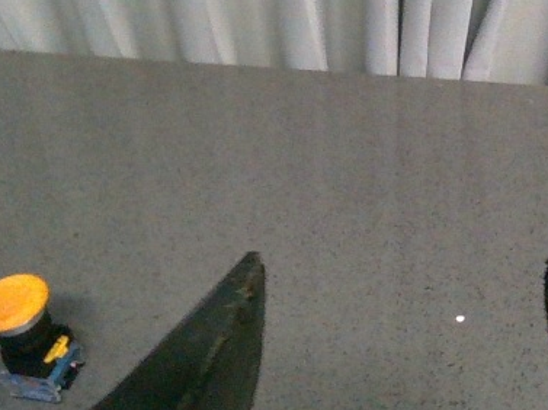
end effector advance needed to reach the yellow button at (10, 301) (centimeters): 15.0
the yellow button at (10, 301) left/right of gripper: left
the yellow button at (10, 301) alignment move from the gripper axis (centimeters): left 19.7, then down 16.2
